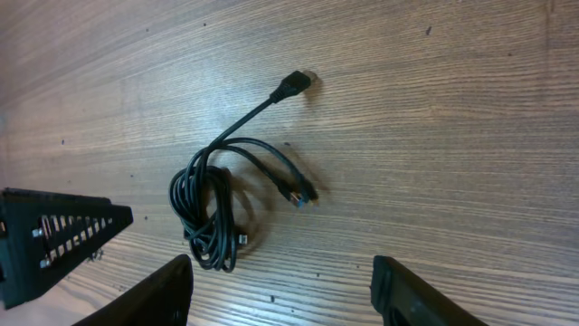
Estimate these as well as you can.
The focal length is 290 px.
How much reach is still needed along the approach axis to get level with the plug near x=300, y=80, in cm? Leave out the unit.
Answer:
23.2
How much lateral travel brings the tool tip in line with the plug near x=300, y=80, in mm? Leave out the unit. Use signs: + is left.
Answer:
-13
